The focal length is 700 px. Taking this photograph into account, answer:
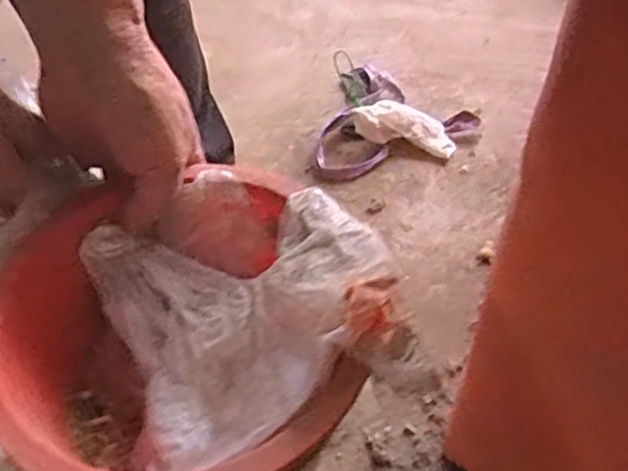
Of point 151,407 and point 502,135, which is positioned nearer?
point 151,407

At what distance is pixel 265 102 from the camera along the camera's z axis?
2.617ft

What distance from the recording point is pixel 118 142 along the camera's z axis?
1.170ft

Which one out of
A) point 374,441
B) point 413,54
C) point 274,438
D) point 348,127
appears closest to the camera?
point 274,438

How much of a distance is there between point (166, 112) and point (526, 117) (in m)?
0.53

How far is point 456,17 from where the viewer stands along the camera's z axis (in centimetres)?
89.7

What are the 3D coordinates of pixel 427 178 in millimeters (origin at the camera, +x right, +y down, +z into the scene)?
(114, -57, 705)

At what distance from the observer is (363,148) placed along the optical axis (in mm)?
737

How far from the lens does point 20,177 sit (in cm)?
34.8

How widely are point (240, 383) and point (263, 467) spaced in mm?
62

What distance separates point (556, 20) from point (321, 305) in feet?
2.34

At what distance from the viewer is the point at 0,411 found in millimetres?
297

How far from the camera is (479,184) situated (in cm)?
70.4

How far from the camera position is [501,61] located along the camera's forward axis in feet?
2.78

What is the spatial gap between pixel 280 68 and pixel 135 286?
501 millimetres

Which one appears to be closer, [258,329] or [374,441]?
[258,329]

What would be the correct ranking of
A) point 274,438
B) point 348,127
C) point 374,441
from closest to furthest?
1. point 274,438
2. point 374,441
3. point 348,127

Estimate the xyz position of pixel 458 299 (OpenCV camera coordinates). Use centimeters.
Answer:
(12.9, 5.7, 62.8)

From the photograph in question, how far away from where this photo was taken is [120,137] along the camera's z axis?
13.99 inches

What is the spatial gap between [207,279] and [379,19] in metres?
0.62

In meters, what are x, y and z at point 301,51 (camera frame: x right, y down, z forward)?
(-0.015, -0.222, 0.845)

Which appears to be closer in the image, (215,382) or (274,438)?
(274,438)

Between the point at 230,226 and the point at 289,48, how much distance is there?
51.7cm
